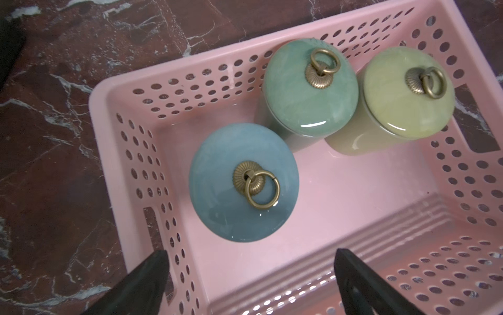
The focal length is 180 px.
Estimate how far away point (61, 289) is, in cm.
17.9
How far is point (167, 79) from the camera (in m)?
0.15
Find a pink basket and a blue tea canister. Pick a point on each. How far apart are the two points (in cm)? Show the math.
Pink basket: at (397, 205), depth ≈ 22.2 cm
Blue tea canister: at (243, 176), depth ≈ 11.5 cm
Difference across the image ≈ 19.4 cm
Depth difference = 22.2 - 11.5 = 10.7 cm
Distance = √(difference across the image² + depth difference²) = √(19.4² + 10.7²) = 22.2 cm
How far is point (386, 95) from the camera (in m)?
0.14
